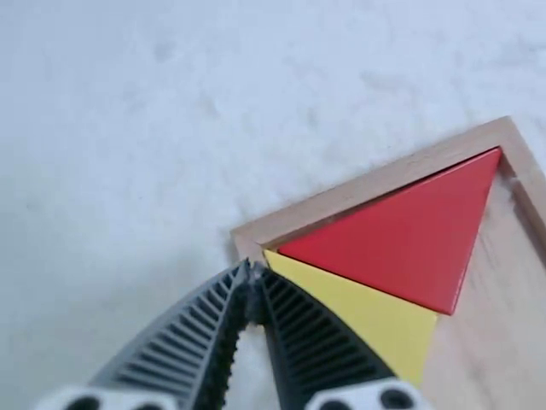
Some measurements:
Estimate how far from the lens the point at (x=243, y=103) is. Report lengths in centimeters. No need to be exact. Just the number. 15
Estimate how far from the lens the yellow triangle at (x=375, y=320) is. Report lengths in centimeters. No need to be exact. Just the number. 13
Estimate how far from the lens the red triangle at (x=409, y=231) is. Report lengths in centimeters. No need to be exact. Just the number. 14
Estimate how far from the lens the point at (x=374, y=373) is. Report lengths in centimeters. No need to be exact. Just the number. 9
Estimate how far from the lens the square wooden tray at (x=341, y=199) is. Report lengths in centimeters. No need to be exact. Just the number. 14
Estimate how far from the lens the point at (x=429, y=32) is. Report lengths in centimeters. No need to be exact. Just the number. 15
